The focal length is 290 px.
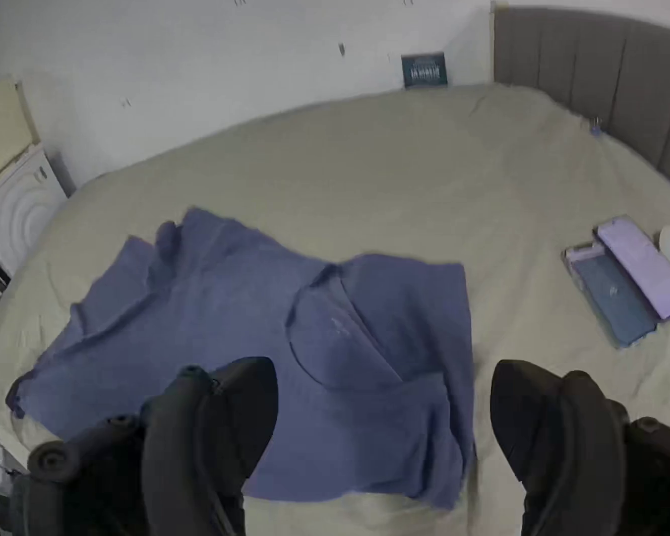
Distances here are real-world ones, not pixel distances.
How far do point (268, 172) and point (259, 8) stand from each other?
72.5 centimetres

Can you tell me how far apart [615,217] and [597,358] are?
0.24 meters

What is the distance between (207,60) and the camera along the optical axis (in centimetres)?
84.1

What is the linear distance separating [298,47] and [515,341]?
3.612ft

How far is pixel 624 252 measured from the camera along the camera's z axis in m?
0.24

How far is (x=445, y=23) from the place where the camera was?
738 mm

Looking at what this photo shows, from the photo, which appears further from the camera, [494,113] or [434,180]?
[494,113]

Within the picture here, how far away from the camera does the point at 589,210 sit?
0.977ft

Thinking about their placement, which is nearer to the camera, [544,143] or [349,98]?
[544,143]

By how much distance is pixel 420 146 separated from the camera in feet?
1.72

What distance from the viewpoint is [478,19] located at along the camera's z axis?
0.70m

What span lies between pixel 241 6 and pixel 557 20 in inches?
40.40

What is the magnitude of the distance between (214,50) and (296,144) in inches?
24.99

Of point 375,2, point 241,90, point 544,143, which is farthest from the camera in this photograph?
point 241,90

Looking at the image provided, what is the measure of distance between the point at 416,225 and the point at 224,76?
100.7cm

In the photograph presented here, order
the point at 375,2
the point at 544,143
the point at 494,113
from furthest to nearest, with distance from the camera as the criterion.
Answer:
the point at 375,2
the point at 494,113
the point at 544,143

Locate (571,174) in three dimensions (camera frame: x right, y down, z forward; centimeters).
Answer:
(39.8, -15.2, 35.2)

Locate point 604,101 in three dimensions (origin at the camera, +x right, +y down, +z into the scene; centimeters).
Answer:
(55.8, -34.4, 33.9)

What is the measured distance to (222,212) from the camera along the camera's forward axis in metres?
0.50

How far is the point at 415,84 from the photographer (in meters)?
0.92

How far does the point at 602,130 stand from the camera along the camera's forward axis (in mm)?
372

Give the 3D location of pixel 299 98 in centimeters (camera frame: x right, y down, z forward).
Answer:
(-16.0, -64.0, 96.8)

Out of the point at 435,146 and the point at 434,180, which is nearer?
the point at 434,180
